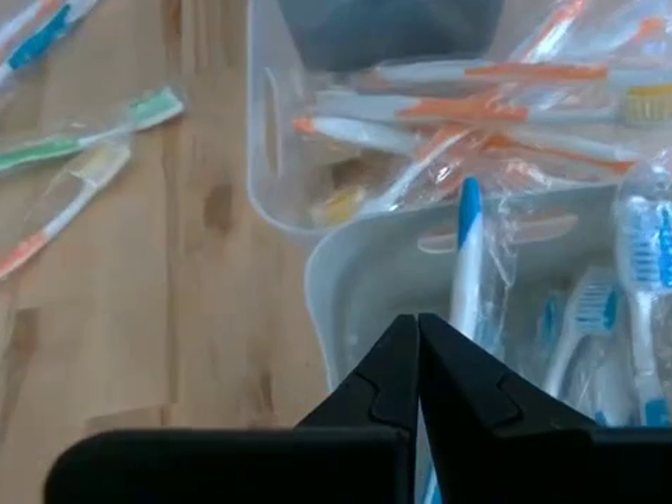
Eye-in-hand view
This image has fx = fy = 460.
Prompt: Identify whichever of the blue toothbrush at pixel (465, 259) and point (318, 370) lies farther from the camera.
Response: Point (318, 370).

Prompt: What's the distance from my viewpoint to point (528, 119) (centimetres)?
Response: 17.7 cm.

Prompt: How far from the camera would you say point (333, 24) is (centimetres)?
Response: 22.7 cm.

Prompt: How far does point (648, 311) lie from the point of view of this shot (centimetres)?
Response: 12.5 cm.

Prompt: Depth estimate for point (188, 81), please. In centimetres, please.
Response: 30.2 cm.

Prompt: Now find how far the blue toothbrush at pixel (465, 259) is from point (528, 119). In centimetres, please.
Response: 8.3 cm.

Prompt: Not the pixel distance, the real one: how far is point (318, 370) from point (648, 311) (centimetres)?
Response: 13.5 cm.

